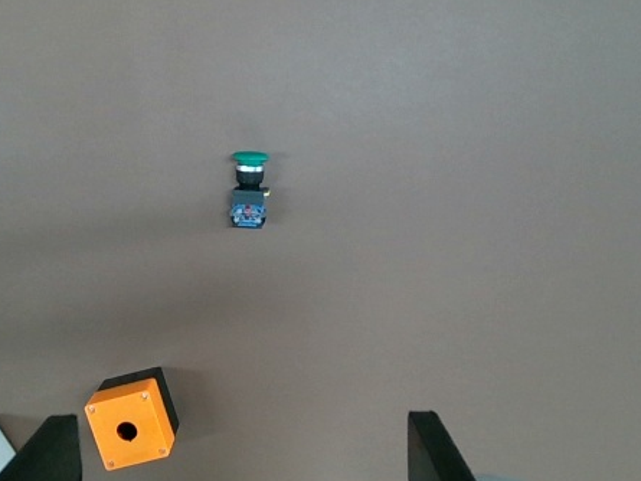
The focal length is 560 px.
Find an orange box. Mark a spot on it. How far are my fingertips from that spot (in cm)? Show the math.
Where the fingertips would meet: pixel (244, 422), depth ≈ 16.4 cm
Orange box: pixel (131, 418), depth ≈ 59.3 cm
Forward = object depth - fingertip depth = 59.3 - 16.4 = 42.9 cm
Right of the fingertips ≈ -14.9 cm
Down from the fingertips ≈ 15.2 cm
Total distance = sqrt(forward^2 + right^2 + down^2) = sqrt(42.9^2 + (-14.9)^2 + 15.2^2) = 47.9 cm
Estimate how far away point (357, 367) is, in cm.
64.3
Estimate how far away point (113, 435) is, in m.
0.597
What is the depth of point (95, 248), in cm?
62.3
